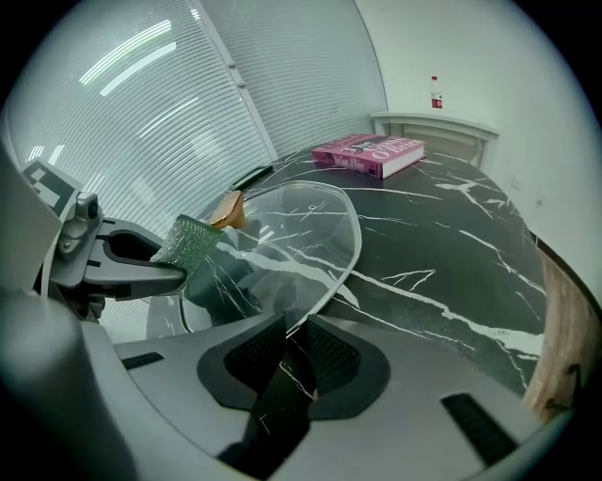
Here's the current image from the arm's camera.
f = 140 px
<question>Check which of pixel x=345, y=195 and pixel x=313, y=193 is farther from the camera.</question>
<answer>pixel x=313, y=193</answer>
<question>Check which of pixel x=252, y=267 and pixel x=255, y=234 is farther from the camera.</question>
<answer>pixel x=255, y=234</answer>
<question>Check which of pixel x=231, y=299 and pixel x=350, y=196 is farther from the camera.</question>
<answer>pixel x=350, y=196</answer>
<question>What's the camera's distance to pixel x=336, y=202? No need to be exact.</question>
<answer>207 mm</answer>
<question>Pixel x=345, y=195 from pixel x=336, y=202, distance? No need to be exact.</question>
<answer>20 mm</answer>
<question>Could you work out the distance between pixel x=231, y=299 and pixel x=313, y=193? No need to be exact.</question>
<answer>213 mm</answer>
<question>Between pixel x=255, y=234 and pixel x=350, y=196, how far is it? No need to be exact.</question>
<answer>164 mm</answer>
